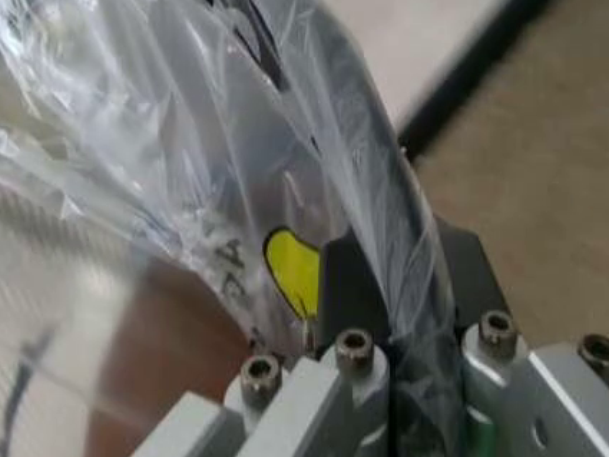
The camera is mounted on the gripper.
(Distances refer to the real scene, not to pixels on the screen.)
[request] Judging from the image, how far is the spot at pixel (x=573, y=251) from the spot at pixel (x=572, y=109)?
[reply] Measured in 3D, the distance from the spot at pixel (x=573, y=251) to the spot at pixel (x=572, y=109) is 10.3 centimetres.
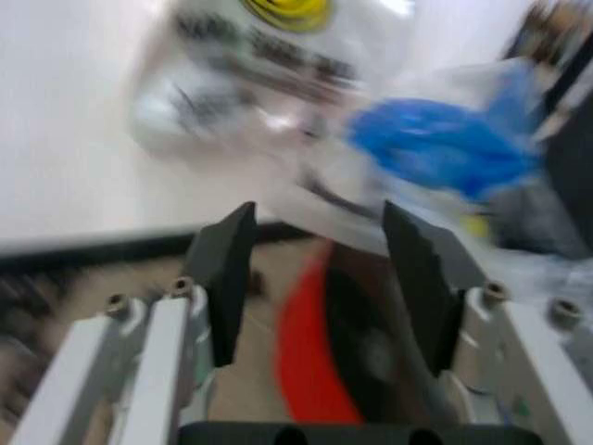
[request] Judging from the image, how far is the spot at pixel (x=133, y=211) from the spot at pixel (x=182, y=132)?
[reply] Measured in 3D, the distance from the spot at pixel (x=133, y=211) to the spot at pixel (x=182, y=132) is 15.1 centimetres.
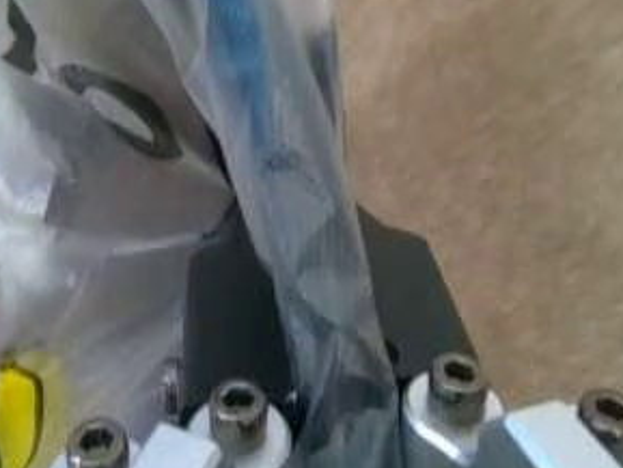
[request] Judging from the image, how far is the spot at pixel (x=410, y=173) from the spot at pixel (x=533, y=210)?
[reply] Measured in 3D, the distance from the spot at pixel (x=410, y=173) to the spot at pixel (x=533, y=210) is 6.0 centimetres.
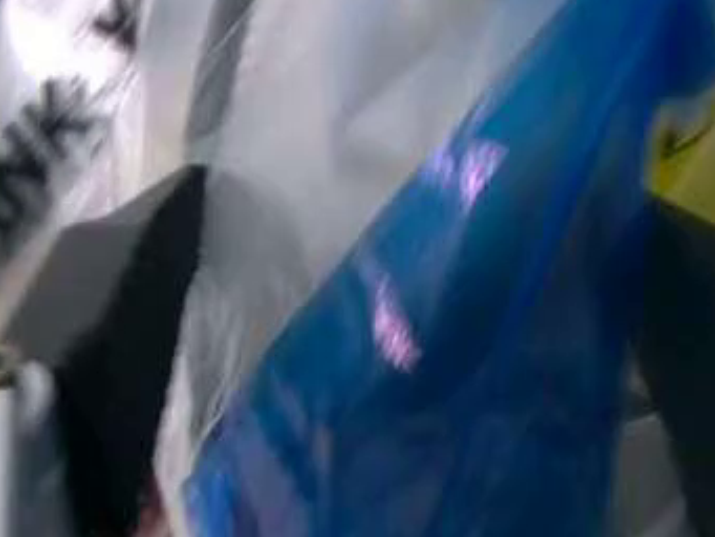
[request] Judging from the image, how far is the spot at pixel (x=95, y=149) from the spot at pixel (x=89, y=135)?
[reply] Measured in 3D, the distance from the spot at pixel (x=95, y=149) to the spot at pixel (x=89, y=135) is 0.7 centimetres.
